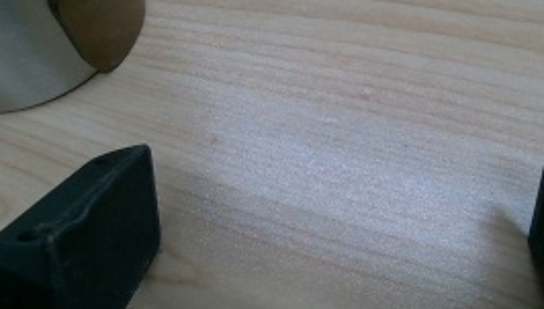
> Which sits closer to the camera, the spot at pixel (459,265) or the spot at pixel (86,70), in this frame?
the spot at pixel (459,265)
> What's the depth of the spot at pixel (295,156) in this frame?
roughly 4.3 inches
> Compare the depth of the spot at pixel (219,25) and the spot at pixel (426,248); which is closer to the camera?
the spot at pixel (426,248)
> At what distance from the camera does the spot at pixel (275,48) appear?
roughly 4.9 inches
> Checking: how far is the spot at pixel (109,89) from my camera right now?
roughly 4.8 inches
